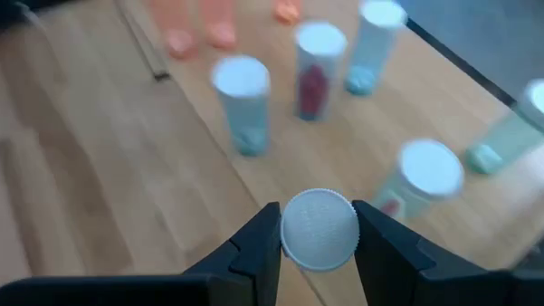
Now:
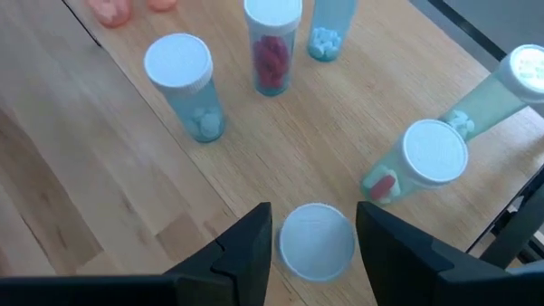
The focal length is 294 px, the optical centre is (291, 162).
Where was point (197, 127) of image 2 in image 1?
[245, 139]
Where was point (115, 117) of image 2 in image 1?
[163, 142]
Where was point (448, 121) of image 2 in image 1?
[475, 153]
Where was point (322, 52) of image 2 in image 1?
[358, 86]
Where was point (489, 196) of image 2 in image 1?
[519, 227]
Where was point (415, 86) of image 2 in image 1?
[443, 122]
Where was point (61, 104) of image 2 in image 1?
[118, 128]
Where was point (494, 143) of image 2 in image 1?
[522, 178]
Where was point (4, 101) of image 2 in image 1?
[74, 123]
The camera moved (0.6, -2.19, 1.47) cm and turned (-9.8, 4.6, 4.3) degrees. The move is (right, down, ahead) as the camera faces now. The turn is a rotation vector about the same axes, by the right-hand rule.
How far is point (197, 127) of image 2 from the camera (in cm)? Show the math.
Same point in image 1: (245, 139)
Lens distortion: small
Corrected for the turn = (245, 139) rotated by (9.8, -4.6, -4.3) degrees = (215, 91)
Disparity in y = 91 - 127 = -36 px
Pixels from centre = 91 - 162 = -71 px
Depth = (focal length * move down - pixels from centre * move ahead) / disparity = (294 * (-2.19) - (-71) * 1.47) / (-36) = (-643.86 - (-104.37)) / (-36) = -539.49 / (-36) = 15.0 cm
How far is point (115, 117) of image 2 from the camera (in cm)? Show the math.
Same point in image 1: (163, 142)
Lens distortion: small
Corrected for the turn = (163, 142) rotated by (9.8, -4.6, -4.3) degrees = (127, 100)
Disparity in y = 100 - 117 = -17 px
Pixels from centre = 100 - 162 = -62 px
Depth = (focal length * move down - pixels from centre * move ahead) / disparity = (294 * (-2.19) - (-62) * 1.47) / (-17) = (-643.86 - (-91.14)) / (-17) = -552.72 / (-17) = 32.5 cm
